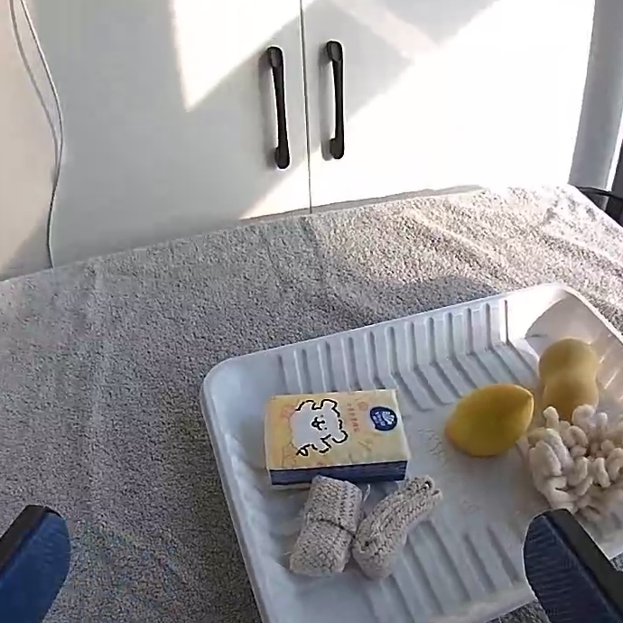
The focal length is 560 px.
the yellow tissue pack at (340, 435) end-to-end length (cm)	7.5
measured depth of the white ribbed tray at (460, 566) (cm)	26.1
